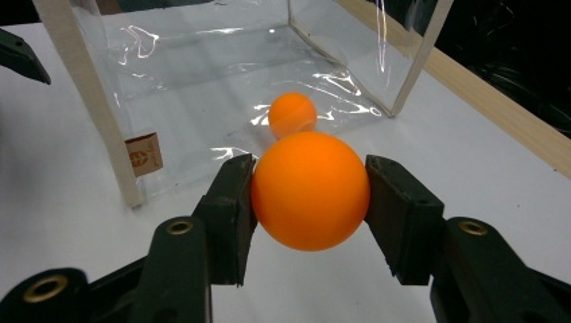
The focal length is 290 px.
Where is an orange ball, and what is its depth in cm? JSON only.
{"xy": [310, 189], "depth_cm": 7.2}
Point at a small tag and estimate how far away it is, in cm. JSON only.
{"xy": [143, 148], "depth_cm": 16.9}
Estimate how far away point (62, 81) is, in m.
0.275
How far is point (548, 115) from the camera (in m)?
1.359
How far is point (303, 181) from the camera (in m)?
0.073
